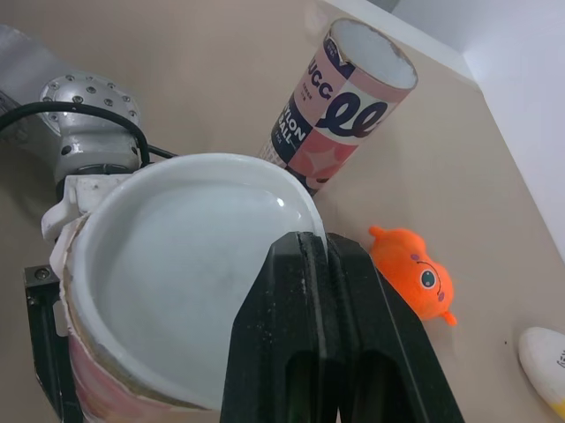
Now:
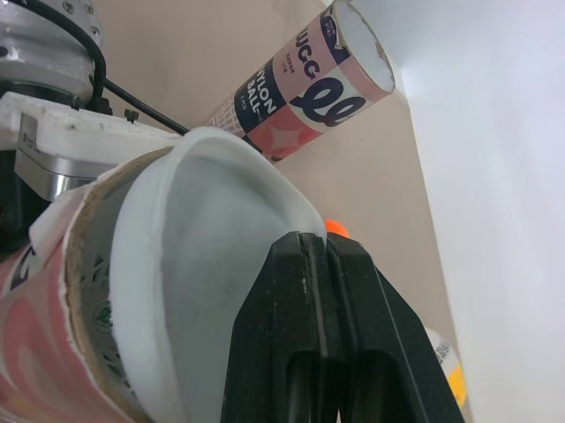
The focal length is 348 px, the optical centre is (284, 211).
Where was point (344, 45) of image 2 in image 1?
[348, 60]
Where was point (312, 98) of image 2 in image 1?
[334, 116]
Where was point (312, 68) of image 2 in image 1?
[325, 89]
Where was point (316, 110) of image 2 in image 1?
[342, 126]
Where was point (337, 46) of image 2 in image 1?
[341, 63]
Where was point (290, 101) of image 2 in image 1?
[315, 125]
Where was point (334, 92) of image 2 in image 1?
[352, 105]
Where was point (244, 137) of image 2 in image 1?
[286, 167]
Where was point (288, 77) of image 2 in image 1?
[308, 104]
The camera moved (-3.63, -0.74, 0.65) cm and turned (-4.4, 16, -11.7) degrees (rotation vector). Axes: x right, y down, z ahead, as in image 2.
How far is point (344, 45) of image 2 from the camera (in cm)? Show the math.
In image 1: (348, 60)
Lens distortion: small
Without the rotation = (348, 60) rotated by (4.4, -16, 11.7) degrees = (284, 38)
Shift in x = 284 - 344 = -60 px
Pixels from centre = 284 - 284 = 0 px
Depth = (focal length · move right - pixels from centre · move ahead) / shift = (348 · (-3.63) - 0 · 0.65) / (-60) = (-1263.24 - 0) / (-60) = -1263.24 / (-60) = 21.1 cm
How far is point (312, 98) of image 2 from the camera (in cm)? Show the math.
In image 1: (334, 116)
Lens distortion: small
Without the rotation = (334, 116) rotated by (4.4, -16, 11.7) degrees = (258, 90)
Shift in x = 258 - 312 = -54 px
Pixels from centre = 258 - 284 = -26 px
Depth = (focal length · move right - pixels from centre · move ahead) / shift = (348 · (-3.63) - (-26) · 0.65) / (-54) = (-1263.24 - (-16.9)) / (-54) = -1246.34 / (-54) = 23.1 cm
